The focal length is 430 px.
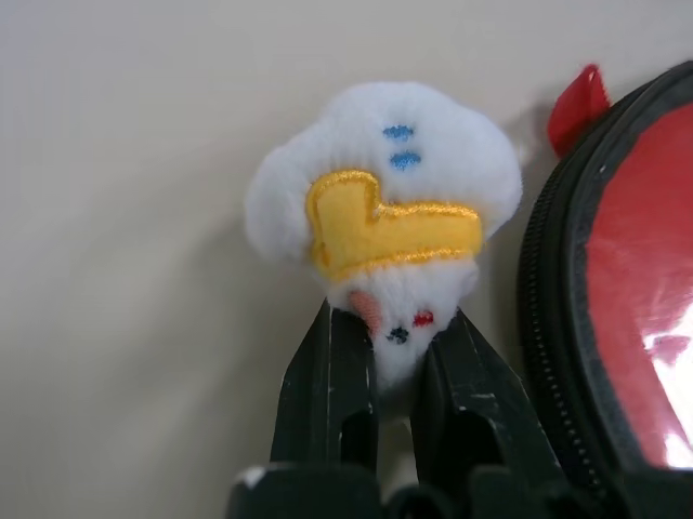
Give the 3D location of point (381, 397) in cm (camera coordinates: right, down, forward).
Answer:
(0.6, 2.2, 7.2)

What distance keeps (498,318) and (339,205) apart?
0.061 metres

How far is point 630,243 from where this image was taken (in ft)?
0.337

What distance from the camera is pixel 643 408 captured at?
90 mm

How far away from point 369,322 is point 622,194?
3.15 inches

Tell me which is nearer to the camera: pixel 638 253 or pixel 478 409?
pixel 478 409

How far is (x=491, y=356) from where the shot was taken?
0.069m

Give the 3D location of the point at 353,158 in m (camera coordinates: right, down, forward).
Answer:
(0.001, -0.018, 0.073)

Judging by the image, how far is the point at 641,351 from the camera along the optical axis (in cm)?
9.4

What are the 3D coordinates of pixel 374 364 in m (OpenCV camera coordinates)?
(0.004, 0.016, 0.066)

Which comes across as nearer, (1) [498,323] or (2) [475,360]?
(2) [475,360]

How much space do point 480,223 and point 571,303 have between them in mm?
33

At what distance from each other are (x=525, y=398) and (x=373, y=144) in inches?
1.86

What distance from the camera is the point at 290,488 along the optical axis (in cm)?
5.2

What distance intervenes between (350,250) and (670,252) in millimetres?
83

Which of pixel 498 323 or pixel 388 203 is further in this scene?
pixel 498 323

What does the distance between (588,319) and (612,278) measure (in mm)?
14

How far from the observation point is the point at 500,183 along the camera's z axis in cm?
7.8

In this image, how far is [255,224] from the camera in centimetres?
8.1

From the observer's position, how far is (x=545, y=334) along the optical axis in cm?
9.4

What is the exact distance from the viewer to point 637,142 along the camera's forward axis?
11.0cm
